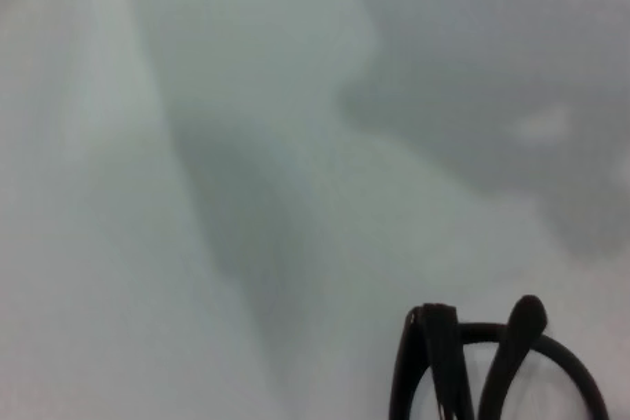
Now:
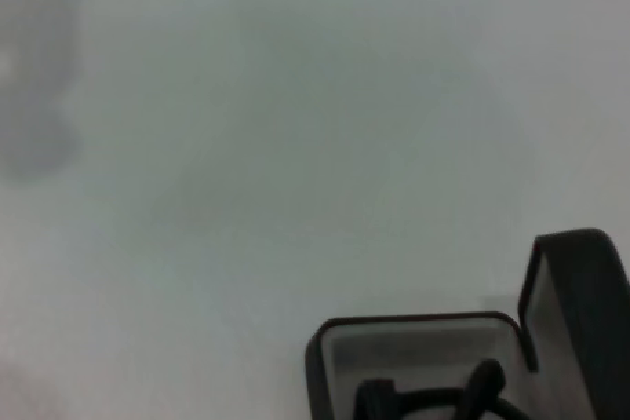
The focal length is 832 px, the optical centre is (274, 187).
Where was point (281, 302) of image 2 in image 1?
out of view
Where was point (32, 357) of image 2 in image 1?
out of view
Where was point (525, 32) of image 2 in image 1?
out of view
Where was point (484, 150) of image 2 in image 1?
out of view
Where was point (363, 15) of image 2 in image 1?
out of view
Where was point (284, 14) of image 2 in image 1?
out of view
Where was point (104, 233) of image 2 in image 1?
out of view
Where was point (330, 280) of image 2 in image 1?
out of view
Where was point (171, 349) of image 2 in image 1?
out of view
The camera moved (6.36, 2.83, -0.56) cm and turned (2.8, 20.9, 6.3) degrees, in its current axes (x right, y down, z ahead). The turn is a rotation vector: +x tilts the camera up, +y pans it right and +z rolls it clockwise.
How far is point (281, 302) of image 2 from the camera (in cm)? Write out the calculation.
Match in image 1: out of view, so can't triangulate
Depth by eye ≈ 23.7 cm
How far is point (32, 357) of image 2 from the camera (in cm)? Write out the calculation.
Match in image 1: out of view, so can't triangulate
Depth by eye ≈ 21.1 cm
